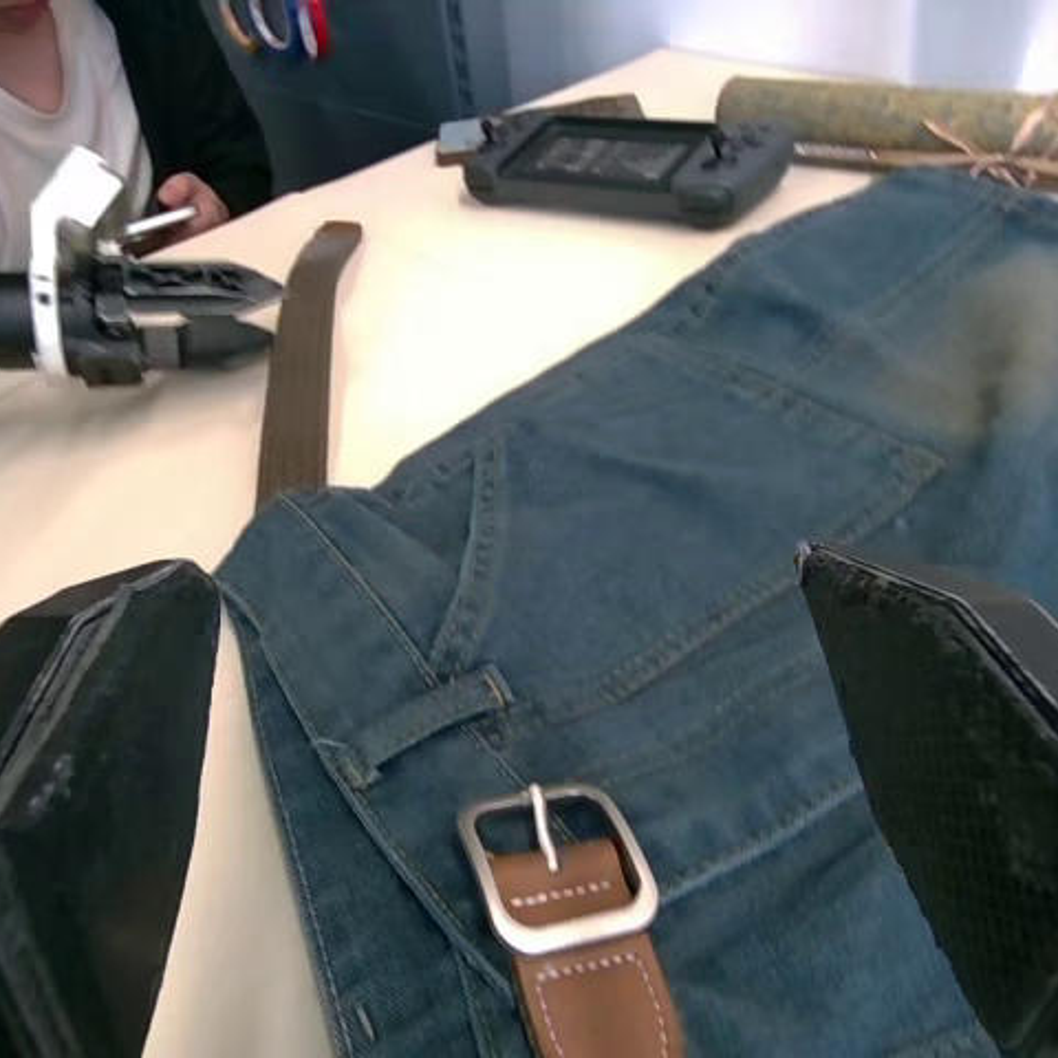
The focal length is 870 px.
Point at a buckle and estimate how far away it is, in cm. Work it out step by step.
Pixel: (627, 920)
Edges: (532, 785), (585, 944)
Apparent size = sqrt((585 - 532)^2 + (944 - 785)^2) = 168 px
Actual size: about 4.0 cm
Distance from the camera = focal length * actual size / apparent size = 870 * 4.0 / 168 = 20.7 cm
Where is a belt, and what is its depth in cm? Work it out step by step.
Pixel: (569, 915)
Edges: (514, 952), (658, 903)
Apparent size = sqrt((658 - 514)^2 + (952 - 903)^2) = 152 px
Actual size: about 3.6 cm
Distance from the camera = focal length * actual size / apparent size = 870 * 3.6 / 152 = 20.6 cm
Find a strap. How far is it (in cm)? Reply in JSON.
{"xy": [298, 375], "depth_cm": 44.4}
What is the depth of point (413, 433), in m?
0.398
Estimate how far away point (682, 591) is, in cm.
29.2
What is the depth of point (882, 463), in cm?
31.4
